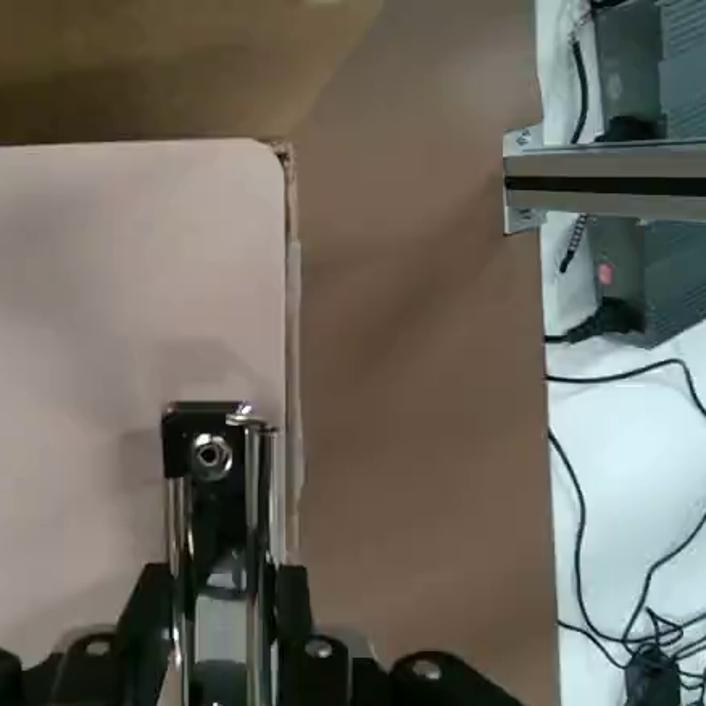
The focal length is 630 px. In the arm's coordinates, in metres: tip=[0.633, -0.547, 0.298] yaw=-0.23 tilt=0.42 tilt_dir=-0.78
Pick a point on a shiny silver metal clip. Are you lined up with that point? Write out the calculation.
Shiny silver metal clip: pixel (220, 579)
Where the gripper would land: (227, 598)
Error right in the image ≈ -0.004 m
Error up in the image ≈ 0.011 m
Image right, in the arm's axes = (cos(yaw), sin(yaw)) = (cos(-0.23), sin(-0.23)) = (0.974, -0.228)
Image up, in the arm's axes = (-sin(yaw), cos(yaw)) = (0.228, 0.974)
Move = error right * image right + error up * image up = -0.004 * (0.974, -0.228) + 0.011 * (0.228, 0.974) = (-0.001, 0.012) m
Target = tip + move = (0.633, -0.547) + (-0.001, 0.012) = (0.632, -0.535) m
Length of the move = sqrt((-0.001)^2 + 0.012^2) = 0.012 m
Lined up (within 0.02 m)? 0.012 < 0.02, so yes
